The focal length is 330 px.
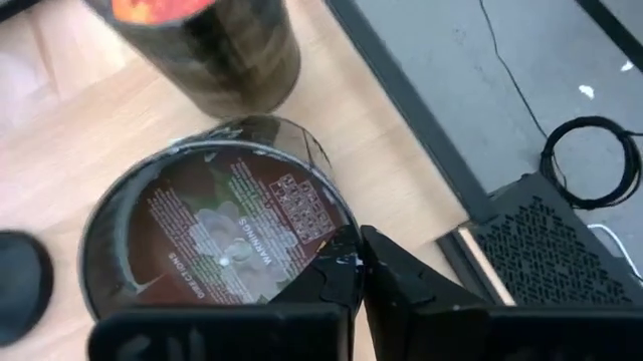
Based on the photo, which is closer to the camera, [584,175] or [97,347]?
[97,347]

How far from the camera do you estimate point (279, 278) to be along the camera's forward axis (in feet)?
0.425

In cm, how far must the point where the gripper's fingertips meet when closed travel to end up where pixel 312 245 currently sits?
2.3

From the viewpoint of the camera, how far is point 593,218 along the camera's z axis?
1.064 metres

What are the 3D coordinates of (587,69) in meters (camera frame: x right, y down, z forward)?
(0.955, -0.416, 1.170)

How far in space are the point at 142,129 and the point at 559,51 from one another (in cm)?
147.0

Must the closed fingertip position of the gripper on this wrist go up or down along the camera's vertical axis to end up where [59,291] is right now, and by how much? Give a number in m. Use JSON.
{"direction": "down", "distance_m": 0.045}

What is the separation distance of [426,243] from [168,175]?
5.14 inches

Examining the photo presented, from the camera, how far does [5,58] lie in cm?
40.9

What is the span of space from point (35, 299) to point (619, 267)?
0.744m

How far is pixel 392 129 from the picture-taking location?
189mm

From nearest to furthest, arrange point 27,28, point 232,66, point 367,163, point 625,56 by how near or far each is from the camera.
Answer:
point 232,66, point 367,163, point 27,28, point 625,56

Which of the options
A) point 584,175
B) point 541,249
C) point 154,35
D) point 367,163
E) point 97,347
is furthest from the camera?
point 584,175

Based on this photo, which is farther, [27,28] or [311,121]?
[27,28]

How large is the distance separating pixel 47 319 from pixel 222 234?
0.492 feet

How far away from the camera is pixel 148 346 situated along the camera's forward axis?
1.44 inches

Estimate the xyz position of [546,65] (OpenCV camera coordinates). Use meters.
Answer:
(0.818, -0.437, 1.188)

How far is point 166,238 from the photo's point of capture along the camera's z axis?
4.72 inches

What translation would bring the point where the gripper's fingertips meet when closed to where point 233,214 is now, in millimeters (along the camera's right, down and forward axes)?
(-45, -7, 14)

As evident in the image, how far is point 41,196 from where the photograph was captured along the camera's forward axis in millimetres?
204

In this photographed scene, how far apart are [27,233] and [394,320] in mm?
238

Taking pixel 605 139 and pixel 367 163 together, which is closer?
pixel 367 163

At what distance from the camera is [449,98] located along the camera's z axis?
3.938 feet

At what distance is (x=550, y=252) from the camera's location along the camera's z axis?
0.552m

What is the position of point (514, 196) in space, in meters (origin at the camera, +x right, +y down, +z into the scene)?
(0.341, 0.022, 0.578)

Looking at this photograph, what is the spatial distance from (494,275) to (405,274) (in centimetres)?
28.1

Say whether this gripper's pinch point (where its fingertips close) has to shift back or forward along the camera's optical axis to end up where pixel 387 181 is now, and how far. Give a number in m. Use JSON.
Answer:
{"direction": "forward", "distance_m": 0.075}
